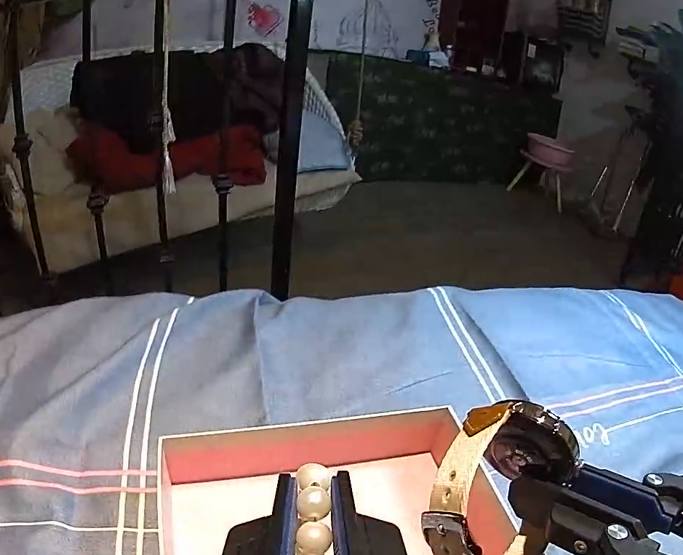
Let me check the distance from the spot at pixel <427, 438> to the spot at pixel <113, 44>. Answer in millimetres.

2342

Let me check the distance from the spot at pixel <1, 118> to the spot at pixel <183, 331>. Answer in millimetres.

1408

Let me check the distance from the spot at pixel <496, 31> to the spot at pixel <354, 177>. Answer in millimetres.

2199

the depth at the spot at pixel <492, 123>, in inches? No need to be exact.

105

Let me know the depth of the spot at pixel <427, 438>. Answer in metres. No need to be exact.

0.31

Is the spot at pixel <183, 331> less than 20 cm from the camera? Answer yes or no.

no

